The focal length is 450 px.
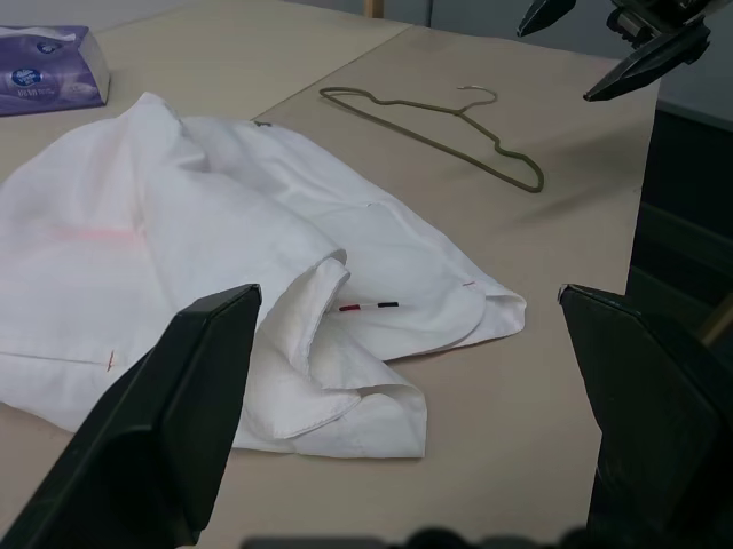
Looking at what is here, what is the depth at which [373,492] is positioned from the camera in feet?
0.639

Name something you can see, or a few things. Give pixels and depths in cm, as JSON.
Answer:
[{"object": "shorts", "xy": [230, 262], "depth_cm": 22.1}]

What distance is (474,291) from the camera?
27.9 cm

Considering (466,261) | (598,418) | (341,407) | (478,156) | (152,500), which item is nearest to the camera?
(152,500)

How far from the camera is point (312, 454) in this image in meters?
0.205

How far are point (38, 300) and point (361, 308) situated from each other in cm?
17.1

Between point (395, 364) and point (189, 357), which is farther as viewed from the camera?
point (395, 364)

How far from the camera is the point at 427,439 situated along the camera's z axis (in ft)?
0.699

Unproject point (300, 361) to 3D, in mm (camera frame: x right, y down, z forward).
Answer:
(-29, 39, 208)

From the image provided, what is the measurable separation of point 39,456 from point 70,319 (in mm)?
66

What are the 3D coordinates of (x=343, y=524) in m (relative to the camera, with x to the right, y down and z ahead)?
(-0.009, 0.102, 0.185)

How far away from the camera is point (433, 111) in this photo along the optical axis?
19.60 inches

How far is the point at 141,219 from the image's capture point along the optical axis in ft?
0.853

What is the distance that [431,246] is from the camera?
0.311m

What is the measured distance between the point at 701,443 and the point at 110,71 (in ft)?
2.246

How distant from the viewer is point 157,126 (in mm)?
271

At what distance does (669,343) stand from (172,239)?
0.229 metres
